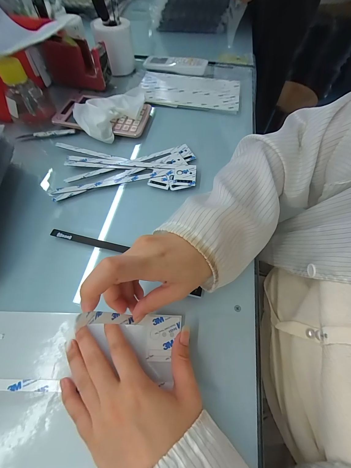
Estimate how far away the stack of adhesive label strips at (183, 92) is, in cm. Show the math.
Edges: (140, 86), (239, 96)
Actual size ≈ 23.2 cm
Size in the image = √((239 - 140)² + (96 - 86)²) = 100 px
Focal length ≈ 210 px
Distance from the camera = focal length × actual size / size in the image = 210 × 23.2 / 100 = 48.7 cm
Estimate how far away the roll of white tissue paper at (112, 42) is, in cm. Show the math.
Edges: (120, 17), (128, 75)
Actual size ≈ 14.3 cm
Size in the image = √((128 - 120)² + (75 - 17)²) = 59 px
Distance from the camera = focal length × actual size / size in the image = 210 × 14.3 / 59 = 50.9 cm
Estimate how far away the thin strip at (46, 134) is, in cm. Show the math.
Edges: (16, 137), (76, 131)
Actual size ≈ 11.8 cm
Size in the image = √((76 - 16)² + (137 - 131)²) = 60 px
Distance from the camera = focal length × actual size / size in the image = 210 × 11.8 / 60 = 41.3 cm
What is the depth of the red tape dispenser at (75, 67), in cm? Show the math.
Edges: (45, 63), (108, 63)
Actual size ≈ 14.7 cm
Size in the image = 108 - 45 = 63 px
Distance from the camera = focal length × actual size / size in the image = 210 × 14.7 / 63 = 49.0 cm
